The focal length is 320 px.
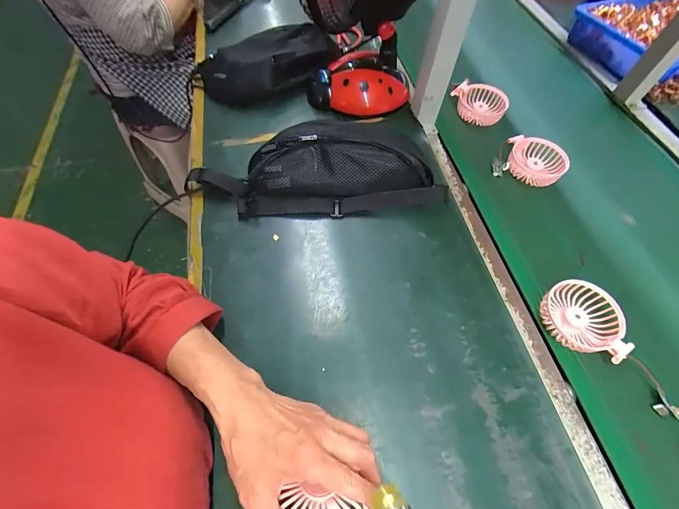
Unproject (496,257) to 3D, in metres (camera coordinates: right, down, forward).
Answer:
(0.225, 0.005, 0.459)

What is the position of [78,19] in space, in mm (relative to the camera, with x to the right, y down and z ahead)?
(-553, -497, 678)

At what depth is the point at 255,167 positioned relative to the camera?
1.597 feet

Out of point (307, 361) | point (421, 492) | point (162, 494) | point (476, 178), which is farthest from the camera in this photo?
point (476, 178)

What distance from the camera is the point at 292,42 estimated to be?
597 millimetres

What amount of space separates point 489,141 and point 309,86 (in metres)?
0.346

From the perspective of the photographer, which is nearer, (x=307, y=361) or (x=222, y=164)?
(x=307, y=361)

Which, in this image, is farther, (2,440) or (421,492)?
(421,492)

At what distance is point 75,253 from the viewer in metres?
0.292

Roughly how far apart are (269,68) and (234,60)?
71 millimetres

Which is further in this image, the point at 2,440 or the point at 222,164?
the point at 222,164

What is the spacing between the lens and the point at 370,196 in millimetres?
481

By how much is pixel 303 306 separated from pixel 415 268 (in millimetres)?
162

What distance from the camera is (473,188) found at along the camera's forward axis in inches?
21.36

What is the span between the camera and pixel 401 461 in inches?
13.35

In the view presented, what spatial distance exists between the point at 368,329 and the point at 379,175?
0.224 metres

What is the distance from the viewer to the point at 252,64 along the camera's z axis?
572 millimetres

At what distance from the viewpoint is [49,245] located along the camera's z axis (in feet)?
0.897

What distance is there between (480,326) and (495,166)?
28.7 centimetres

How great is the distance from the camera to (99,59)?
0.768 m

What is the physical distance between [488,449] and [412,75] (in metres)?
0.639

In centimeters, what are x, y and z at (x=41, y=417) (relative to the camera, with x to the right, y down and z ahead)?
(-17.8, 9.7, 19.2)

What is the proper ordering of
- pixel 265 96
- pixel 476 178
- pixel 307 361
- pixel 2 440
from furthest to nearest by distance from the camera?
1. pixel 265 96
2. pixel 476 178
3. pixel 307 361
4. pixel 2 440
